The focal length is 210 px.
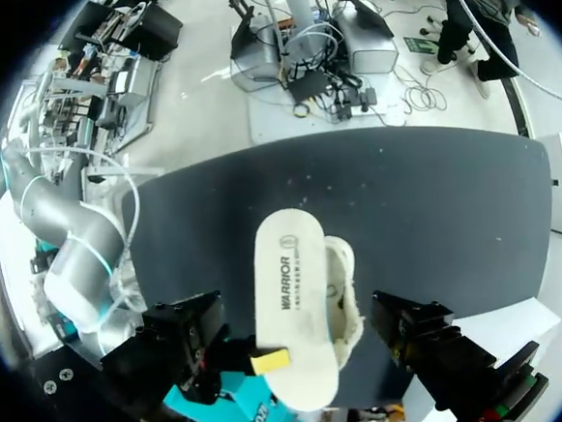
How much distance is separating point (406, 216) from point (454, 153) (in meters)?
0.146

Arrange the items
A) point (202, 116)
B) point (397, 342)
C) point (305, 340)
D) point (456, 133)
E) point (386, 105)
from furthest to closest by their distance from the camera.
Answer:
point (202, 116) > point (386, 105) > point (456, 133) > point (305, 340) > point (397, 342)

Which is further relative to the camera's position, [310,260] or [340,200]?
[340,200]

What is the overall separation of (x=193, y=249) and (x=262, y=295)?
0.926 feet

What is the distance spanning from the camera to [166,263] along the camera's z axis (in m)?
0.442

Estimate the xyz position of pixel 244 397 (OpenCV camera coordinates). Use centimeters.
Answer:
(-7.7, 33.7, 25.4)

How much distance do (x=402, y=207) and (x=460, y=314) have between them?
0.272 metres

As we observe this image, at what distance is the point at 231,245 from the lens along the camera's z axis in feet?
1.232

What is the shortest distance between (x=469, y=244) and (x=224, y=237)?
460 millimetres

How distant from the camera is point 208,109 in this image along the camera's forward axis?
120.4 centimetres

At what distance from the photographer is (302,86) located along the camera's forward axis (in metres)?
0.898

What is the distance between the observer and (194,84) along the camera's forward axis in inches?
48.59

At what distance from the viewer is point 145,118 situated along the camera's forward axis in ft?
4.348

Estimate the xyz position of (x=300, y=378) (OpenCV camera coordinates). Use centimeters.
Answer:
(1.7, 18.1, 16.6)

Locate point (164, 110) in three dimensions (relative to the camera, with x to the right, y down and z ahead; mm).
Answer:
(-961, -831, 1337)

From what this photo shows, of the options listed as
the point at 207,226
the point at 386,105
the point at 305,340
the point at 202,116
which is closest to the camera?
the point at 305,340

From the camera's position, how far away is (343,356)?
220 mm

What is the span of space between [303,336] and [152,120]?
1.903 meters

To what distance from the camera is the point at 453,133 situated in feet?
0.781

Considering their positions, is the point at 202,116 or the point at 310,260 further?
the point at 202,116

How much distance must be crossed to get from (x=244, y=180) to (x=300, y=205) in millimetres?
109

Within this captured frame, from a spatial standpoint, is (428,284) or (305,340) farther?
(428,284)

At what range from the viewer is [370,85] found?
823 millimetres
